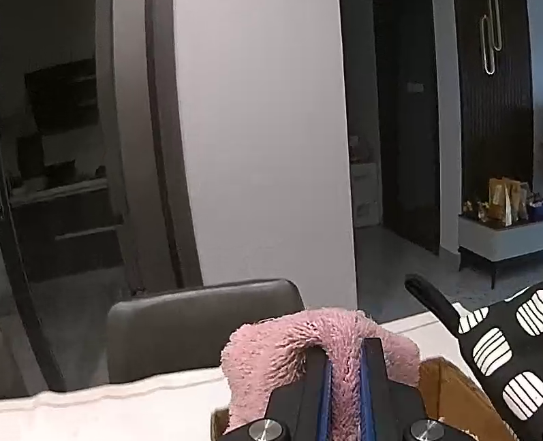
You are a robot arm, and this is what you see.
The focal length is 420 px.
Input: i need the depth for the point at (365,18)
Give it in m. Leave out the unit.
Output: 3.37
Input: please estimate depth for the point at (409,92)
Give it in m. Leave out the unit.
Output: 3.00
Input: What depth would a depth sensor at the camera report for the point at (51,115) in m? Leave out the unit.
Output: 3.13
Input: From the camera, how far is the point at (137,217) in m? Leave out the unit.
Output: 1.57
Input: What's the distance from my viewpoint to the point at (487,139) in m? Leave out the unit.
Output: 2.44
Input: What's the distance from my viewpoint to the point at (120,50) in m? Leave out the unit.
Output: 1.42
